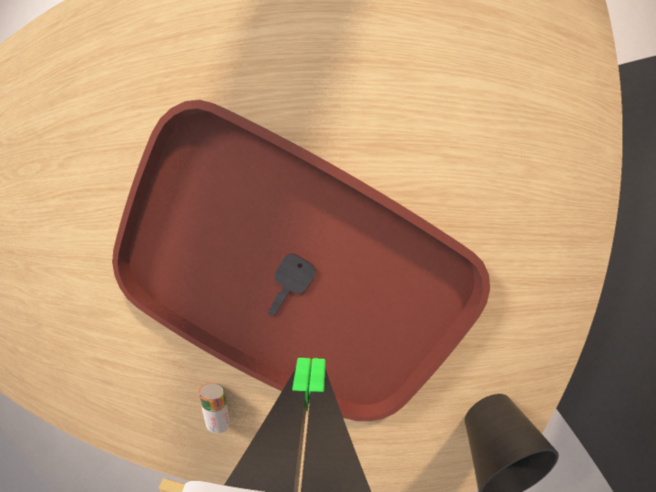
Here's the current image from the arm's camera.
Say the move that gets the fingers lined up with pixel [375, 180]. Measure in inches. Round it. Digits only. Positive means right and down. -> (+2, -4)
What two moves in the plane at right angles to the fingers would put the TCP in line with the cup? Measure in inches. Round it. Digits only. Use signs: + is right and down. -> (+6, +4)
Under 3 inches from my fingertips to the battery? -> no
how far do the fingers have to go forward to get to the tray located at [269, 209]
Measure in inches. Round it. Digits only. -> 3
The key within 2 inches of the fingers' ends? -> no
